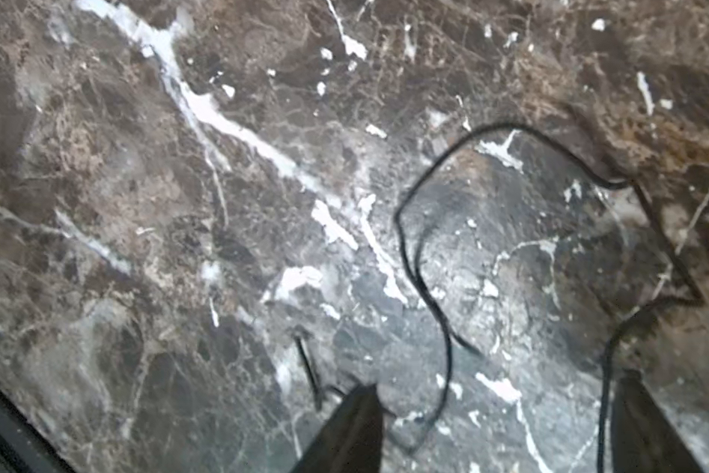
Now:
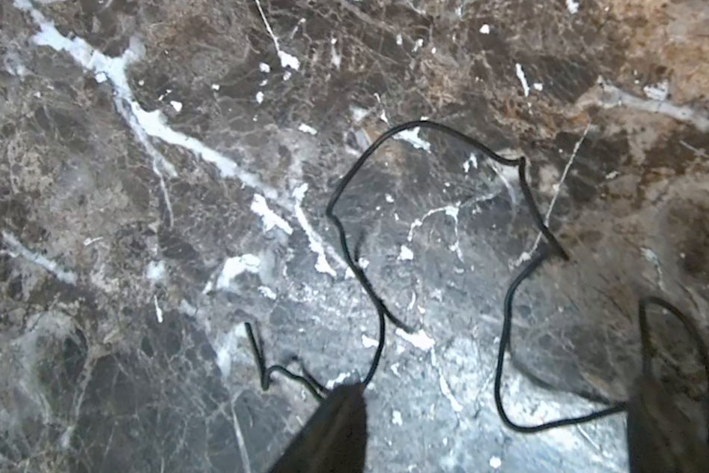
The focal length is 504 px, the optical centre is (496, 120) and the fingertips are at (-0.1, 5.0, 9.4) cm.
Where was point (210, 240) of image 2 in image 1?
[267, 246]
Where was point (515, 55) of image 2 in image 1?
[637, 62]
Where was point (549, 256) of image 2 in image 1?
[669, 316]
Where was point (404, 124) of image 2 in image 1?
[487, 128]
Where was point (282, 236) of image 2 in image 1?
[347, 251]
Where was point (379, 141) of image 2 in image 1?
[455, 147]
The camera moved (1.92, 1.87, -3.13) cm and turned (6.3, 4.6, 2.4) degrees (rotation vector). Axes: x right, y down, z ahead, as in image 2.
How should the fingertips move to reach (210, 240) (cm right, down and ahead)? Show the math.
Same point in image 1: (267, 246)
Lens distortion: small
Corrected for the turn = (267, 246) rotated by (-6.3, -4.6, -2.4) degrees = (214, 325)
Disparity in y = 325 − 240 = 85 px
Pixels from centre = 325 − 120 = 205 px
Depth = (focal length × move down − pixels from centre × move ahead) / disparity = (504 × 1.87 − 205 × (-3.13)) / 85 = (942.48 − (-641.65)) / 85 = 1584.13 / 85 = 18.6 cm
Right of the camera ≈ -10.6 cm
Down from the camera ≈ 4.2 cm
Offset = (right, down, depth) − fingertips = (-10.6, 4.2, 18.6) − (-0.1, 5.0, 9.4) = (-10.5, -0.8, 9.2) cm
Between the fingers? no
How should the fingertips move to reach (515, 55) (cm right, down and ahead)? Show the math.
Same point in image 1: (637, 62)
Lens distortion: small
Corrected for the turn = (637, 62) rotated by (-6.3, -4.6, -2.4) degrees = (592, 113)
Disparity in x = 592 − 515 = 77 px
Pixels from centre = 592 − 496 = 96 px
Depth = (focal length × move right − pixels from centre × move ahead) / disparity = (504 × 1.92 − 96 × (-3.13)) / 77 = (967.68 − (-300.48)) / 77 = 1268.16 / 77 = 16.5 cm
Right of the camera = (x − centre x) × depth / focal length = (515 − 496) × 16.5 / 504 = 0.6 cm
Down from the camera = (y − centre y) × depth / focal length = (55 − 120) × 16.5 / 504 = -2.1 cm
Offset = (right, down, depth) − fingertips = (0.6, -2.1, 16.5) − (-0.1, 5.0, 9.4) = (0.7, -7.1, 7.1) cm
Between the fingers? no
